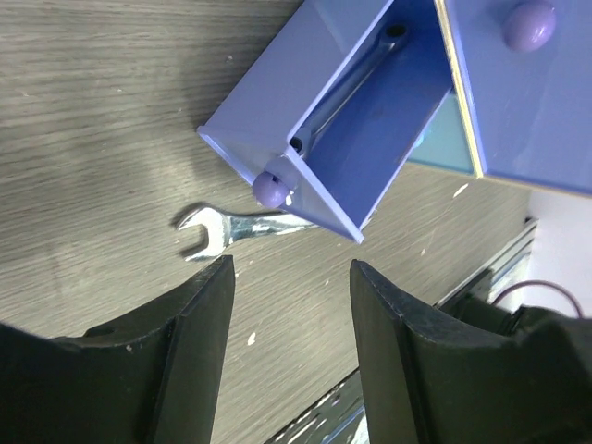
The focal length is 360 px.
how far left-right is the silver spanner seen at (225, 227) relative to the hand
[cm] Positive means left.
+4.1

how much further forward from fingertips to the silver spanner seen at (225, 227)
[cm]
5.5

